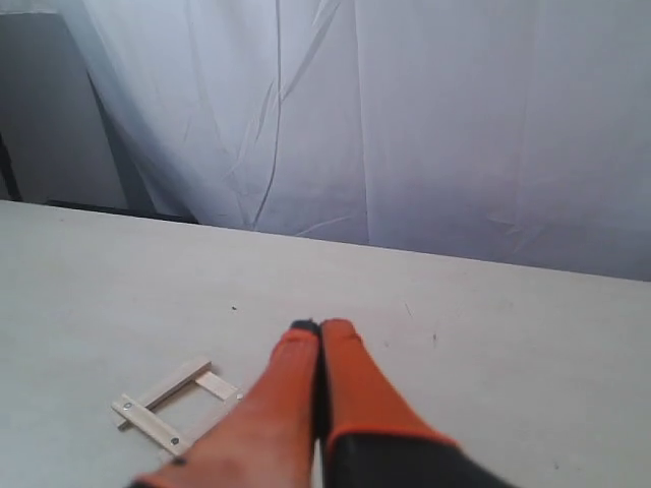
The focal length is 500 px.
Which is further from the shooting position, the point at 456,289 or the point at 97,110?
the point at 97,110

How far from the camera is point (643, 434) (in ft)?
1.527

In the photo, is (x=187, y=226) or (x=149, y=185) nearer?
(x=187, y=226)

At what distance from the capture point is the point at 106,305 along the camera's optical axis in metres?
0.690

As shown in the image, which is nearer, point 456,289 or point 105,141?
point 456,289

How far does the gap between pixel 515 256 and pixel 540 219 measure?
0.080 m

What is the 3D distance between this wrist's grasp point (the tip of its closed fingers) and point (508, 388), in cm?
46.7

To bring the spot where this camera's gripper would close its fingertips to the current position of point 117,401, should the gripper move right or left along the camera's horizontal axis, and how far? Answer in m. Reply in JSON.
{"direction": "left", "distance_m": 0.220}

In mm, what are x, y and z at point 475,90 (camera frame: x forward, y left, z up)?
(715, -215, 188)

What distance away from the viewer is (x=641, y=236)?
73.1cm

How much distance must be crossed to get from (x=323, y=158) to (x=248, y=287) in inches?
10.91

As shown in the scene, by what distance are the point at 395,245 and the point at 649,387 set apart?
453mm

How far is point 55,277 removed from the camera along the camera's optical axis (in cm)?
75.8

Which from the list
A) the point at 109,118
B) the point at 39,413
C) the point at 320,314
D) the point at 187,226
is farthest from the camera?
the point at 109,118

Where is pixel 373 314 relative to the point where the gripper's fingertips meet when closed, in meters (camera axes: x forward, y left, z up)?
(0.517, -0.063, -0.084)

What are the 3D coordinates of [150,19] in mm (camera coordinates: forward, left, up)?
(860, 296, 347)

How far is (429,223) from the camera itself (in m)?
0.846

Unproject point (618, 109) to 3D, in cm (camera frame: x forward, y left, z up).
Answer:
(66.1, -38.5, 14.9)

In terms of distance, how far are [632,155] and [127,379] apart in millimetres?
699

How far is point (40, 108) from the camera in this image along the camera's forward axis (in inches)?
45.77

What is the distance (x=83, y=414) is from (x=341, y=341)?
1.724 ft

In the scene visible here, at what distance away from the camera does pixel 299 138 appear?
861 mm

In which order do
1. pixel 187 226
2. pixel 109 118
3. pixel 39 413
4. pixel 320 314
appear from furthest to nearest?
pixel 109 118
pixel 187 226
pixel 320 314
pixel 39 413

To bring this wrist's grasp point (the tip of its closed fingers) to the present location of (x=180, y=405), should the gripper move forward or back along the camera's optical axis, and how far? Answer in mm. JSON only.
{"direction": "forward", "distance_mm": 410}

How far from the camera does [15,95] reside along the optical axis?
1158 millimetres

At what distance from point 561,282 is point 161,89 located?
0.742 m

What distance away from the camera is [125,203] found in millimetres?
1254
